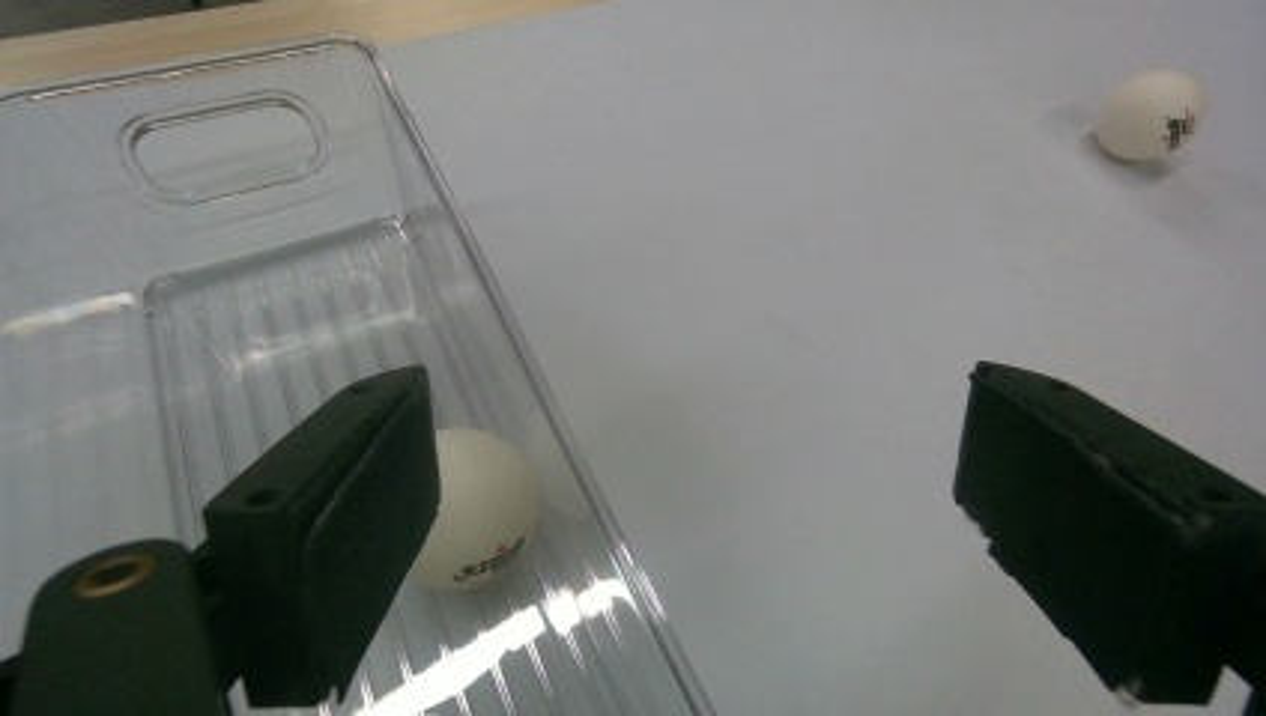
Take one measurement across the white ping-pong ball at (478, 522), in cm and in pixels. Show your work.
True size ≈ 3.8 cm
Edge pixels: (467, 587), (494, 434)
Size in the image = √((494 − 467)² + (587 − 434)²) = 155 px
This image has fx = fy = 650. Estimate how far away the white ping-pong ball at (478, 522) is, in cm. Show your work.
Distance from the camera = focal length × true size / size in the image = 650 × 3.8 / 155 = 15.9 cm
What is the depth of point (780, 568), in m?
0.191
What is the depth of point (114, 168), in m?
0.195
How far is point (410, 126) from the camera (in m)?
0.177
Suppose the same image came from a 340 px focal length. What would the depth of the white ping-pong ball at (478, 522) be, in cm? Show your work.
Distance from the camera = focal length × true size / size in the image = 340 × 3.8 / 155 = 8.3 cm
